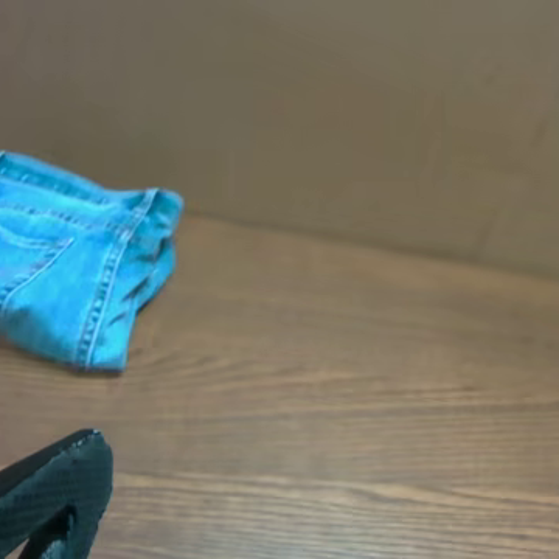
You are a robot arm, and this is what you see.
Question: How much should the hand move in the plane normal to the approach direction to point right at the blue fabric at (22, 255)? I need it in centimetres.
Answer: Left by 28.0 cm, down by 9.5 cm.

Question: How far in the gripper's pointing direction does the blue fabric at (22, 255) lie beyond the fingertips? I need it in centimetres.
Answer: 31.6 cm.

